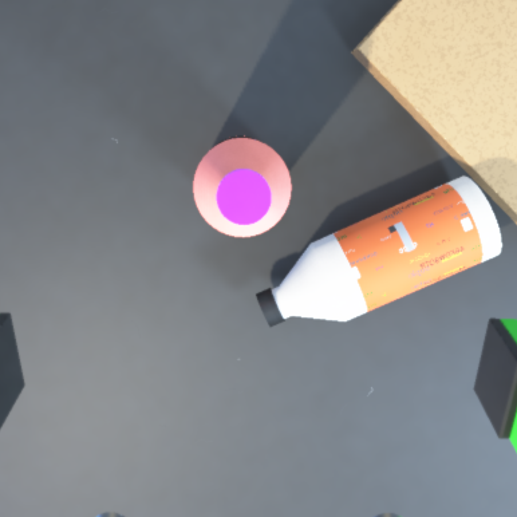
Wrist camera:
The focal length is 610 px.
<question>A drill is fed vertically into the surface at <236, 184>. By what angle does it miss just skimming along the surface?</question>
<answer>90 degrees</answer>
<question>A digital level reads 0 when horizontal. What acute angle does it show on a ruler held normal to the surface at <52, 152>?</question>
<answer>90 degrees</answer>
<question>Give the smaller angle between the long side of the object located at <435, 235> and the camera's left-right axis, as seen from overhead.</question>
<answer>24 degrees</answer>
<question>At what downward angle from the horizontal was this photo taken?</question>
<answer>78 degrees</answer>
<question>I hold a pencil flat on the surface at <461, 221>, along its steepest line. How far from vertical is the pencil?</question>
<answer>71 degrees</answer>
